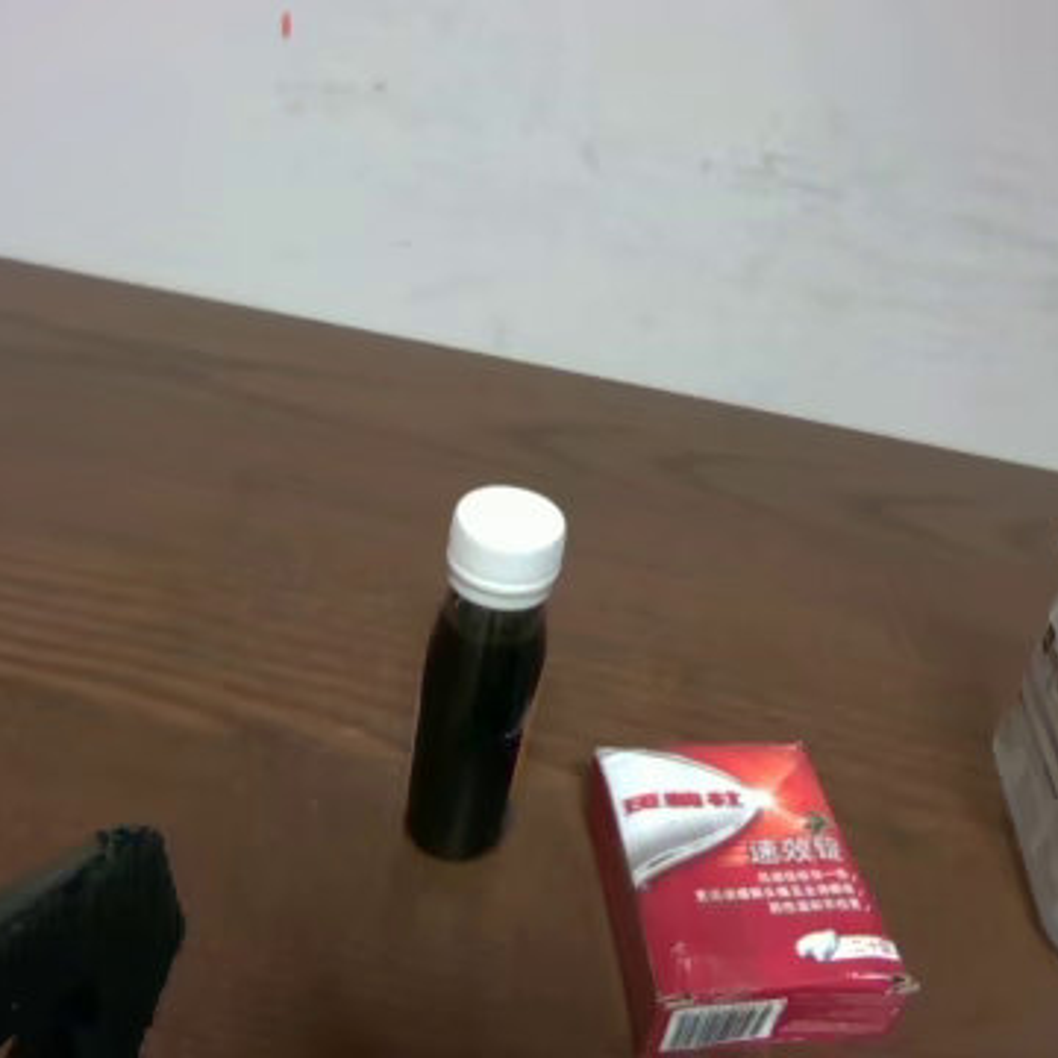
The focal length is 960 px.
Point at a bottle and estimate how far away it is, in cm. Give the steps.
Pixel: (486, 659)
Edge pixels: (428, 663), (537, 684)
Size in the image = √((537 − 428)² + (684 − 663)²) = 111 px
Physical size ≈ 3.0 cm
Distance = focal length × physical size ÷ size in the image = 960 × 3.0 ÷ 111 = 25.9 cm
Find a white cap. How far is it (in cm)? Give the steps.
Pixel: (512, 527)
Edge pixels: (494, 605), (517, 490)
Size in the image = √((517 − 494)² + (605 − 490)²) = 117 px
Physical size ≈ 3.0 cm
Distance = focal length × physical size ÷ size in the image = 960 × 3.0 ÷ 117 = 24.6 cm
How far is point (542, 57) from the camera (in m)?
0.502
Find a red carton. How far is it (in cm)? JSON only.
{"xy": [759, 956], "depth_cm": 24.4}
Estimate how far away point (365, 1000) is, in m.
0.251
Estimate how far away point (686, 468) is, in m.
0.529
